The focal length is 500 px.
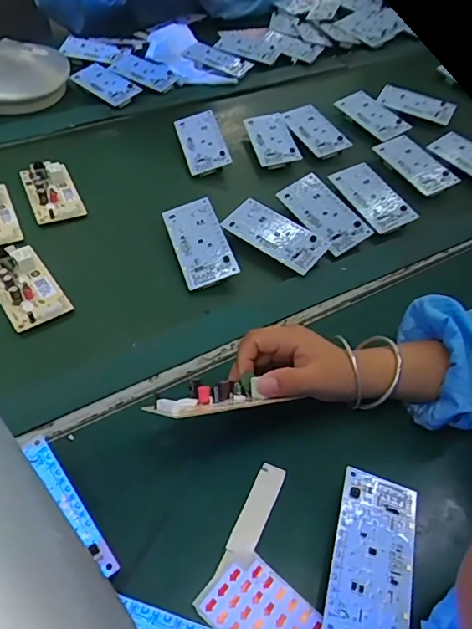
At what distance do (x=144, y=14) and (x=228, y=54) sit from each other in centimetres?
26.2

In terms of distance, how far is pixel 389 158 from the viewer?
27.22 inches

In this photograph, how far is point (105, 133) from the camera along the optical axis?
68.0cm

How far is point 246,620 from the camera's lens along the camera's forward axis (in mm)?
325

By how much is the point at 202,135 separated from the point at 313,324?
32.7 cm

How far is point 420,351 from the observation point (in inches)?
16.67

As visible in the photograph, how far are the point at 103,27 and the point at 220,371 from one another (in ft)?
2.697

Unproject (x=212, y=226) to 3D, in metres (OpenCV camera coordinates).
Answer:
(-0.025, -0.096, 0.545)

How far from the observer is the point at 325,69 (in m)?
0.945

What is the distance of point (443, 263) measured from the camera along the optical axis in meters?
0.577

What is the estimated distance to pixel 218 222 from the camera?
1.796 ft

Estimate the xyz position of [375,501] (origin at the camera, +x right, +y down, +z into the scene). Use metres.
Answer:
(0.102, 0.136, 0.365)

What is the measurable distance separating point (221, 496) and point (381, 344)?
0.608 ft

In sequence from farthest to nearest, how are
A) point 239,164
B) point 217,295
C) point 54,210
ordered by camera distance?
point 239,164 → point 54,210 → point 217,295

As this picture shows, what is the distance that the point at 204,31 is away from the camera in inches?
38.43

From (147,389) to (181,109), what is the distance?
499 millimetres

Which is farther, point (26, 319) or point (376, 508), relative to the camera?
point (26, 319)

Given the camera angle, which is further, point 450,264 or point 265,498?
point 450,264

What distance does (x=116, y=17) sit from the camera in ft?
3.076

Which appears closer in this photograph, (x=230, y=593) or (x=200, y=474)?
(x=230, y=593)

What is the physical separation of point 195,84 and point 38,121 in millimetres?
264

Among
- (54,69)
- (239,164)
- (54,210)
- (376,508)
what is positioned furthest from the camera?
(54,69)

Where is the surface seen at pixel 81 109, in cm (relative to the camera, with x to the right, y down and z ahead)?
(-21.9, -29.1, 71.1)
